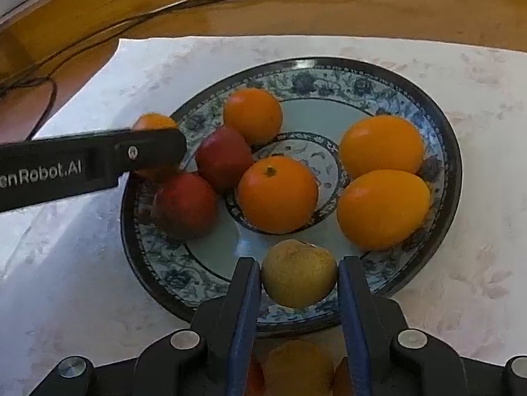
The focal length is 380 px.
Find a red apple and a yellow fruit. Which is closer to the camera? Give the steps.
Red apple: pixel (223, 156), depth ≈ 18.3 cm
Yellow fruit: pixel (383, 205), depth ≈ 14.3 cm
Depths: 14.3 < 18.3
Answer: yellow fruit
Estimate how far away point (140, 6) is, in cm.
45.0
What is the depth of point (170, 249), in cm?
17.8
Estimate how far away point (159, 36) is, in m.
0.402
